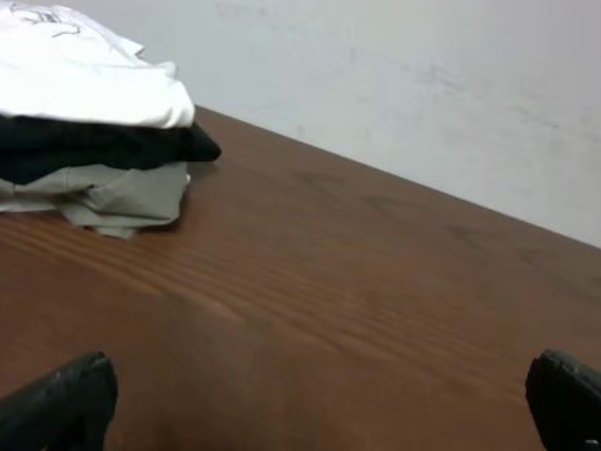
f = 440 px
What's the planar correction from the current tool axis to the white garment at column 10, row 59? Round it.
left: 0.21 m, up: 0.04 m
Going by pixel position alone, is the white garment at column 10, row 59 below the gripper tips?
no
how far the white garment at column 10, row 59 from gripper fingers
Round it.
about 0.32 m
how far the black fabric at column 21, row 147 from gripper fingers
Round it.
about 0.28 m
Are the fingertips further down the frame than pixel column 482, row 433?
no
